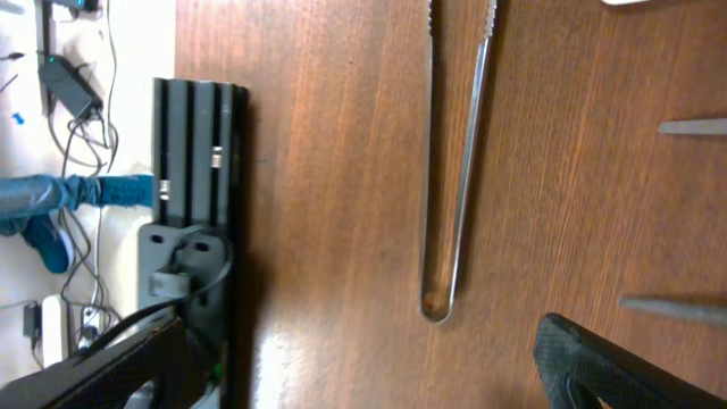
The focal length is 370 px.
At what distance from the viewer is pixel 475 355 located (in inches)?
10.10

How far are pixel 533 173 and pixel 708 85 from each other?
0.104m

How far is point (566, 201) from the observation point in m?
0.231

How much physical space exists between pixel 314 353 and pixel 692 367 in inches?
9.87

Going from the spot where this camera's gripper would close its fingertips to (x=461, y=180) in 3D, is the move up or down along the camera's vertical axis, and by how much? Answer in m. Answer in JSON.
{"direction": "up", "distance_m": 0.050}

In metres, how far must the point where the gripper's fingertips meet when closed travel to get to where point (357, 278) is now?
0.170

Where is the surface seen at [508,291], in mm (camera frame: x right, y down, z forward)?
(96, 57, 246)

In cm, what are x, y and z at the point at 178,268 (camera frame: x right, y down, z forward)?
(-13.1, 4.4, 25.7)

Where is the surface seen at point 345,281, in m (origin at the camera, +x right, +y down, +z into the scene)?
(-0.014, 0.054, 0.266)

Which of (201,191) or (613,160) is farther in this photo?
(201,191)

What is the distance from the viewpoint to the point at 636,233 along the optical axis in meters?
0.226

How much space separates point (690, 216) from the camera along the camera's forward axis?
219 mm

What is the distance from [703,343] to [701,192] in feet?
0.313

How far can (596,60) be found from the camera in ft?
0.712

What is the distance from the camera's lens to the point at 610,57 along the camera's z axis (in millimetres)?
215

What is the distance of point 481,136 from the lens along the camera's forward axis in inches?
9.27

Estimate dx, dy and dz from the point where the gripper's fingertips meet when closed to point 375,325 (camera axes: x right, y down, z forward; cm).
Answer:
(0.8, 5.3, 17.2)

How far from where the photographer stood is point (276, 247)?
0.273 metres

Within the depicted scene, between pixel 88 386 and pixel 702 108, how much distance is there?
29.7 centimetres

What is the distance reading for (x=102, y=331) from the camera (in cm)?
31.0

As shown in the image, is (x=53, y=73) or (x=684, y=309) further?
(x=53, y=73)

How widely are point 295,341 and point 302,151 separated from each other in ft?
0.470

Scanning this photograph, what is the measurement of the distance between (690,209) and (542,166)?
88 millimetres

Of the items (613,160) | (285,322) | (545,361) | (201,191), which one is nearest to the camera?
(545,361)

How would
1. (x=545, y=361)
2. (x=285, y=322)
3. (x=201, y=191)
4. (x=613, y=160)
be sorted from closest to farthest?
(x=545, y=361)
(x=613, y=160)
(x=201, y=191)
(x=285, y=322)

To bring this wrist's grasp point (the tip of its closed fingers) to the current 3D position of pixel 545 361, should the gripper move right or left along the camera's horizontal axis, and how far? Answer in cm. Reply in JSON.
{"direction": "right", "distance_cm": 4.6}

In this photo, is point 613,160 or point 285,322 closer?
point 613,160
